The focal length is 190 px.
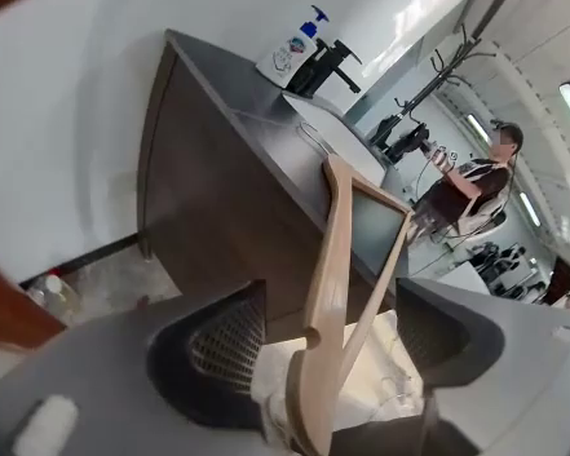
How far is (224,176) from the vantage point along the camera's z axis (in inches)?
8.89

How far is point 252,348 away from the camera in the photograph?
0.092m

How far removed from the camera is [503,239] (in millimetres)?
2816

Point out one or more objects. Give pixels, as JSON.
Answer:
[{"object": "wooden clothes hanger", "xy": [340, 247]}]

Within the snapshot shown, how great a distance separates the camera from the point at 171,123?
10.09 inches

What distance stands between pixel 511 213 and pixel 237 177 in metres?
5.592

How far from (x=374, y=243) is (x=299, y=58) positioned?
14.27 inches

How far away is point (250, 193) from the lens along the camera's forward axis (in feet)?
0.689

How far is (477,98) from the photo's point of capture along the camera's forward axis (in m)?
2.070

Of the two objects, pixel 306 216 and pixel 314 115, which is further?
pixel 314 115

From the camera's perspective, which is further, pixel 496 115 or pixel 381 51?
pixel 496 115

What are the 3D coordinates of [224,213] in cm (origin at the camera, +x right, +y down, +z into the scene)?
(-7.7, -1.7, 25.1)

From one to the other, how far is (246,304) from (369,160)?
574mm

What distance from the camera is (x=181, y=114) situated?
233 mm

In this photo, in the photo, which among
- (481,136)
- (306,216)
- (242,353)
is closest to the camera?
(242,353)

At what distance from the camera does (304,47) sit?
0.271m

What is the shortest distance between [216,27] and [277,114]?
0.214 m

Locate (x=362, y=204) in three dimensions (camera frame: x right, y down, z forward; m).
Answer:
(0.103, -0.030, 0.247)
